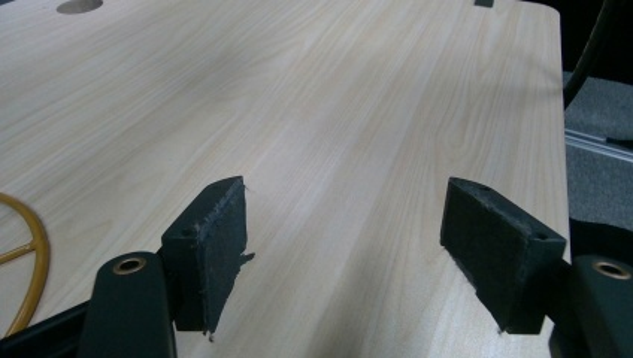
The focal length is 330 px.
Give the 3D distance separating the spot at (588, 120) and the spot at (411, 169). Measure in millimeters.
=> ~1507 mm
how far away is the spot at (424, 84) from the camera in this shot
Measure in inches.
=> It's 10.8 in away.
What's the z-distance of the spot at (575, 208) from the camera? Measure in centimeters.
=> Approximately 101.2 cm.
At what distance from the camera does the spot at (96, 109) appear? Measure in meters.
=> Depth: 0.250 m.
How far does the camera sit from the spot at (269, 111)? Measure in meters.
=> Close to 0.250 m.
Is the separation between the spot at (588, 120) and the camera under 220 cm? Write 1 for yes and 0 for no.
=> 1
